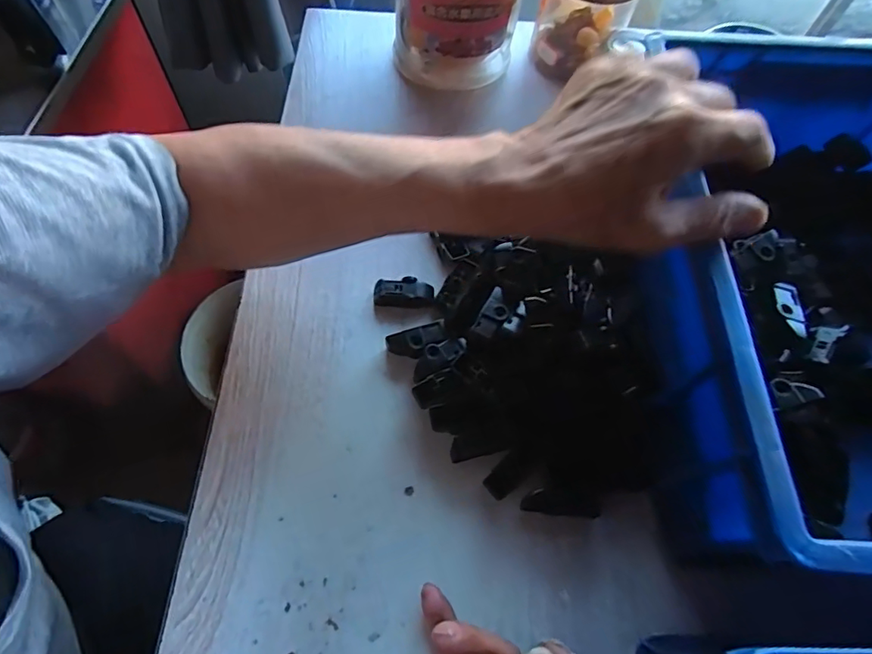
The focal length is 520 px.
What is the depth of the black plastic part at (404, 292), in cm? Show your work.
Edges: (373, 293), (434, 293)
True size ≈ 4.7 cm
Size in the image = 434 - 373 = 61 px
Depth = focal length · true size / size in the image = 520 · 4.7 / 61 = 40.1 cm
